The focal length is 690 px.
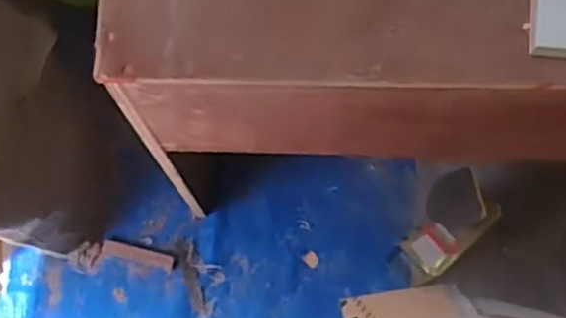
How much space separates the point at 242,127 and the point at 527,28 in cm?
36.3

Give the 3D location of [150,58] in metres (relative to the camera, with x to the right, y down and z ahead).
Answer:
(-0.129, -0.098, 0.671)

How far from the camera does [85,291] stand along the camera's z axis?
4.478ft

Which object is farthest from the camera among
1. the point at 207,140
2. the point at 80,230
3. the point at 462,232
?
the point at 80,230

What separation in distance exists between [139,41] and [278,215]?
781 millimetres

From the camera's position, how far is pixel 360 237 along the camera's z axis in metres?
1.396

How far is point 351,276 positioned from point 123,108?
76.4 cm

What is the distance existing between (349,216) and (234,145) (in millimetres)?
552

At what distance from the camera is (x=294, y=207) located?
1.415 m

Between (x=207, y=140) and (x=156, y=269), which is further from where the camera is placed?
(x=156, y=269)

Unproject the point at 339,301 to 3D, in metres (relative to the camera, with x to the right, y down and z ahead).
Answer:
(0.113, 0.284, 1.370)

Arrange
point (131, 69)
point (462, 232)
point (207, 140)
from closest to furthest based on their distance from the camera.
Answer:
point (131, 69) < point (207, 140) < point (462, 232)

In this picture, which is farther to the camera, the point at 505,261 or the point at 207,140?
the point at 505,261

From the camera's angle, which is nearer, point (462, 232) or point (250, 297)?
point (462, 232)

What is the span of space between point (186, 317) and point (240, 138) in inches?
23.20

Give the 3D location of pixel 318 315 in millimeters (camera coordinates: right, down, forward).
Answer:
(71, 311, 1365)

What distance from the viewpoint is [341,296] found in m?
1.373

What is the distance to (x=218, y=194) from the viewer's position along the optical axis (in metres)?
1.391

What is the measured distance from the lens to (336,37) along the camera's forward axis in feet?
2.237

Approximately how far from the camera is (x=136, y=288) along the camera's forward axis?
136.8 cm

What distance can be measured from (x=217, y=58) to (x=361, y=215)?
0.794m

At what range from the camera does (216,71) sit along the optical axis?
0.670 meters

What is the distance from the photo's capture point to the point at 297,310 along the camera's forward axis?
1366mm
